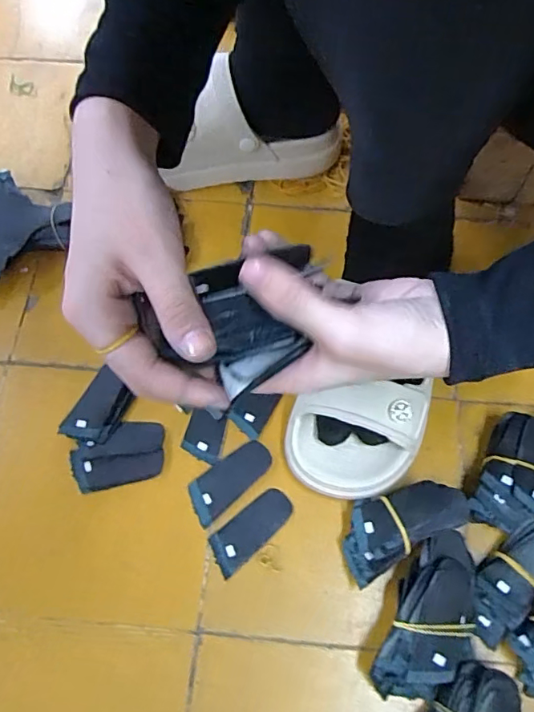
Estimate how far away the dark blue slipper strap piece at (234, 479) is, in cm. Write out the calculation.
Endpoints: (194, 512), (263, 445)
Real size ≈ 7.9 cm
Apparent size = √((263 − 194)² + (512 − 445)²) = 96 px
Focal length ≈ 520 px
Depth = focal length × real size / apparent size = 520 × 7.9 / 96 = 42.8 cm
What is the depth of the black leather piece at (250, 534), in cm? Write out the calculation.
Endpoints: (215, 561), (287, 496)
Real size ≈ 7.7 cm
Apparent size = √((287 − 215)² + (561 − 496)²) = 97 px
Depth = focal length × real size / apparent size = 520 × 7.7 / 97 = 41.3 cm
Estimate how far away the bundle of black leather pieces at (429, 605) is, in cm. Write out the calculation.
Endpoints: (458, 531), (400, 697)
Real size ≈ 12.6 cm
Apparent size = √((458 − 400)² + (697 − 531)²) = 176 px
Depth = focal length × real size / apparent size = 520 × 12.6 / 176 = 37.2 cm
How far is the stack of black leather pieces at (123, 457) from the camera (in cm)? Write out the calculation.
Endpoints: (70, 464), (164, 441)
Real size ≈ 8.1 cm
Apparent size = √((164 − 70)² + (464 − 441)²) = 97 px
Depth = focal length × real size / apparent size = 520 × 8.1 / 97 = 43.4 cm
